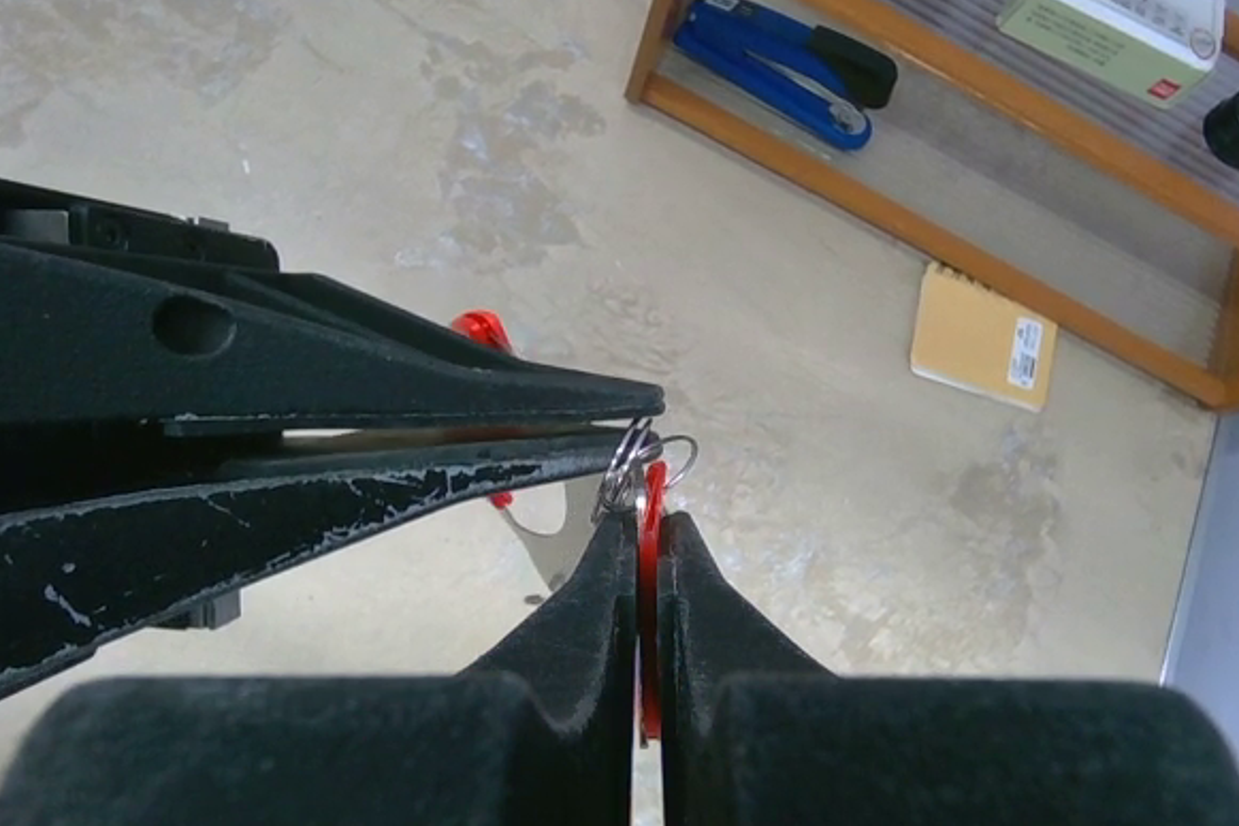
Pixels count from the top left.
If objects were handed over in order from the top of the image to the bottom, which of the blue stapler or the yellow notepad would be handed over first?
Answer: the blue stapler
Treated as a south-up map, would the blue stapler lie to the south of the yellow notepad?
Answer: yes
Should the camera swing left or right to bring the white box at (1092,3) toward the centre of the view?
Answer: right
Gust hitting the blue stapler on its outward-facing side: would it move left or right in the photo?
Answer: left
